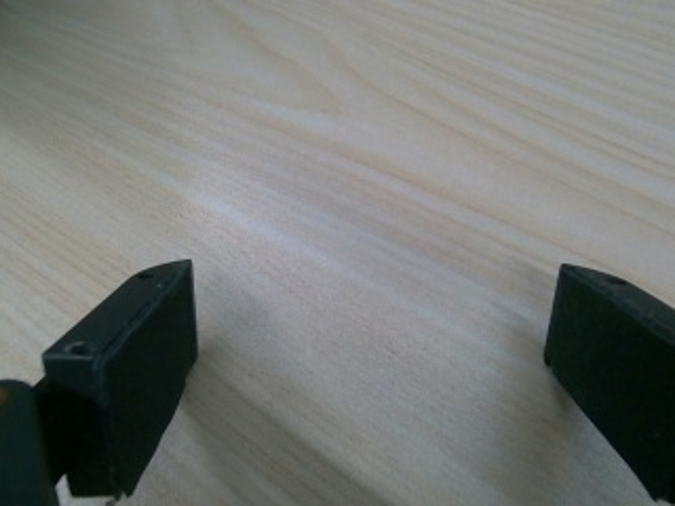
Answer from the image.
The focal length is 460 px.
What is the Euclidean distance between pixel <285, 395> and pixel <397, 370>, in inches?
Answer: 1.0
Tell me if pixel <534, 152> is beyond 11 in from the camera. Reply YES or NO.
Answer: NO.
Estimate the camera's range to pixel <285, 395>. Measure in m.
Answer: 0.100
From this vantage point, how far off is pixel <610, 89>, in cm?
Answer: 14.8
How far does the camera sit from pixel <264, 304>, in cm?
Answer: 11.0
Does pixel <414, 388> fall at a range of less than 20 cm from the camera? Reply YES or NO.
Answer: YES.
